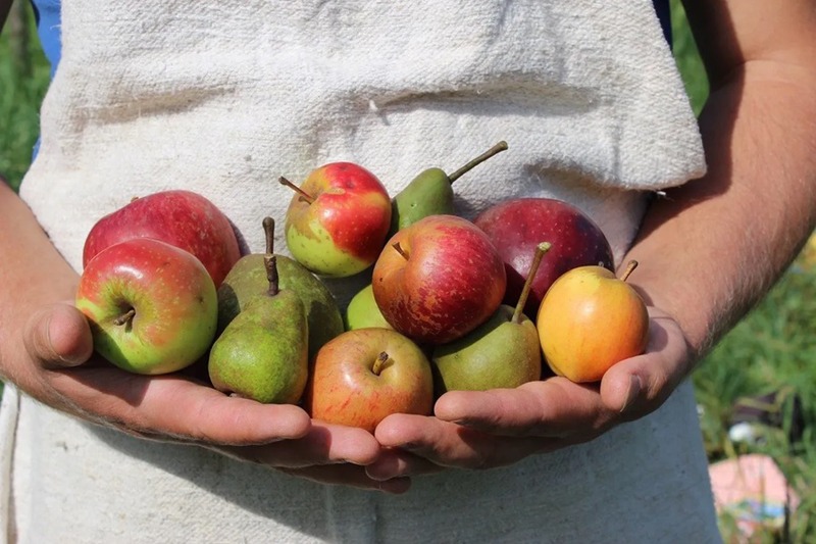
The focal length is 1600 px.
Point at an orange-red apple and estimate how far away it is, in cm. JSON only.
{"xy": [439, 279], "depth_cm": 81.7}
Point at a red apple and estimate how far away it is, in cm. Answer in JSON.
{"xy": [170, 229], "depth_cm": 83.2}
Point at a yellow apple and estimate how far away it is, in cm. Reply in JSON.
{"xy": [591, 323], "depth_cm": 79.6}
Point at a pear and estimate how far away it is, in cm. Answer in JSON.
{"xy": [264, 347], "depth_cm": 77.9}
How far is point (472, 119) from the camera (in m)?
0.856
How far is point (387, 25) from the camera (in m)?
0.842
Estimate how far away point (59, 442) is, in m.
0.905
